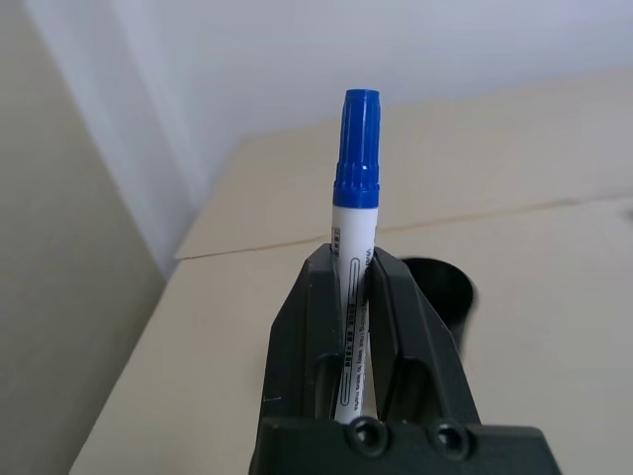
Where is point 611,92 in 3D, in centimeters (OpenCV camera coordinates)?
(52.3, -26.2, 68.5)

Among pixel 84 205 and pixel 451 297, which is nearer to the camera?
pixel 451 297

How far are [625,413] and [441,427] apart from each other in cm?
31.5

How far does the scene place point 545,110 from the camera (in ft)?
2.25

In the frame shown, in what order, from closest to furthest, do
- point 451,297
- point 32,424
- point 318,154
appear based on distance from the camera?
point 451,297, point 32,424, point 318,154

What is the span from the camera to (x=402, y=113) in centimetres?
82.7

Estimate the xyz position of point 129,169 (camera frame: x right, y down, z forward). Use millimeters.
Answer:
(-403, -153, 838)

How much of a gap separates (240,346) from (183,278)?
158 millimetres

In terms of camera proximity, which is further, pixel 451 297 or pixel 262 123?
pixel 262 123

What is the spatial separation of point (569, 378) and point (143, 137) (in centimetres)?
88.6

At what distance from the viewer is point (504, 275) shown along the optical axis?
0.41 meters

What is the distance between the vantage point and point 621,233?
41.7 cm

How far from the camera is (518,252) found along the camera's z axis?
1.410ft

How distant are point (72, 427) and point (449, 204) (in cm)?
67.7

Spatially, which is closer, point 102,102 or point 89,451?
point 89,451

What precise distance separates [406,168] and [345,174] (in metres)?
0.54

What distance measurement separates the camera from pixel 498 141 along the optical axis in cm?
63.4

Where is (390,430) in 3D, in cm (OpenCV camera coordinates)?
(1.2, 3.0, 6.2)

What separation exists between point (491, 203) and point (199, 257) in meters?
0.40

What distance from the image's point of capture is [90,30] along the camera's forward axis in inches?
29.49

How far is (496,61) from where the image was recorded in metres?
0.82

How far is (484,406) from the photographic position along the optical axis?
0.31 metres

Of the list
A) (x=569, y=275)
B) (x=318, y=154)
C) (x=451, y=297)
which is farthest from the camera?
(x=318, y=154)
